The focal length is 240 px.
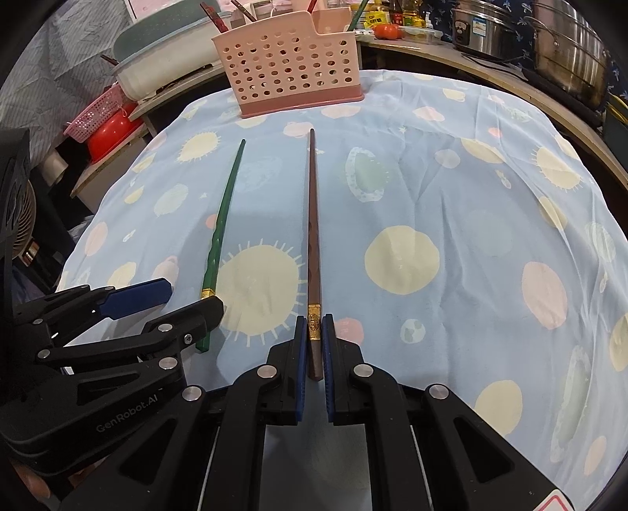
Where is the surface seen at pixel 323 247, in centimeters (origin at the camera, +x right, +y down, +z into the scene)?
(0.5, -1.1, 15.5)

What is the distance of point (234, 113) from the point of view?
33.2 cm

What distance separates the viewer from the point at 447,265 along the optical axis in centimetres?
13.2

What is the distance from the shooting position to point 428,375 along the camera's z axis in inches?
4.01

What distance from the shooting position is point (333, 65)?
237 millimetres

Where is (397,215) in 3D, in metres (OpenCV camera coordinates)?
(0.056, -0.033, 0.159)

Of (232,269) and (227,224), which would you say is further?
(227,224)

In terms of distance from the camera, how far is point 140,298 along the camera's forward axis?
0.439 ft

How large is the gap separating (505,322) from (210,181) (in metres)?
0.27

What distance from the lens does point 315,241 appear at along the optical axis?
0.510 feet

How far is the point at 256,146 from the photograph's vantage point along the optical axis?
24.3 centimetres

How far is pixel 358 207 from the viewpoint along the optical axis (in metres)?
0.17

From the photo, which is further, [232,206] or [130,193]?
[130,193]

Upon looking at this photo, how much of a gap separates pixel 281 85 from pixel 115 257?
297 millimetres

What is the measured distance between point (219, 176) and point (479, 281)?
0.800 ft

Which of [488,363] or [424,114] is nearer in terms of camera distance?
[488,363]

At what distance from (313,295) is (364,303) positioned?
2.8 centimetres

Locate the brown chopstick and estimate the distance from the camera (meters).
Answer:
(312, 236), 0.158 meters
